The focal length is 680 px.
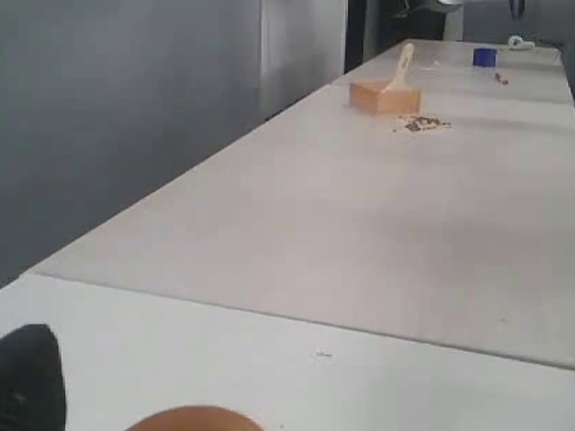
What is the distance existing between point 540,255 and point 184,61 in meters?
1.029

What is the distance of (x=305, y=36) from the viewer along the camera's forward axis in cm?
237.0

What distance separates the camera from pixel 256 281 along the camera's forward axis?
0.765 metres

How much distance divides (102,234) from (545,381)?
0.562 meters

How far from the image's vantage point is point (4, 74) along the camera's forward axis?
109.9cm

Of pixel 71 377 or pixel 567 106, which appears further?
pixel 567 106

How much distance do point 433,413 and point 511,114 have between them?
1214mm

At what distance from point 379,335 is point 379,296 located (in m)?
0.083

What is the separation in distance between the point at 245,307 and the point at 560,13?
3009 mm

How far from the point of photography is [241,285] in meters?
0.754

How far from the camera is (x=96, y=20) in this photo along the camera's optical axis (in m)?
1.281

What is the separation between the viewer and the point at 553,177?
1.149 meters

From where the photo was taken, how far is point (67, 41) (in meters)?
1.217

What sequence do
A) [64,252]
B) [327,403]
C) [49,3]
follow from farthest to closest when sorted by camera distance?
[49,3] → [64,252] → [327,403]

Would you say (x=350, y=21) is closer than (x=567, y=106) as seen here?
No

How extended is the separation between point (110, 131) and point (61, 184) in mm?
168

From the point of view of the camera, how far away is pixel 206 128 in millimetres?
1760

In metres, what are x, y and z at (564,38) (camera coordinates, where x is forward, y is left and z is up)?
(3.197, -1.317, 0.844)

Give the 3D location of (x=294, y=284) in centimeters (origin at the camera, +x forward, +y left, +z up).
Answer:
(75.9, -0.8, -7.6)

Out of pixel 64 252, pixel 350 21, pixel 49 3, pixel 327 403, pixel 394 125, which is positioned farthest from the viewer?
pixel 350 21

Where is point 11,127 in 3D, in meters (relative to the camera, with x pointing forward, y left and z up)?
(1.132, 0.445, 0.144)

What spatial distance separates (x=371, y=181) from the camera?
1111mm

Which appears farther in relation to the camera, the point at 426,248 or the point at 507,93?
the point at 507,93
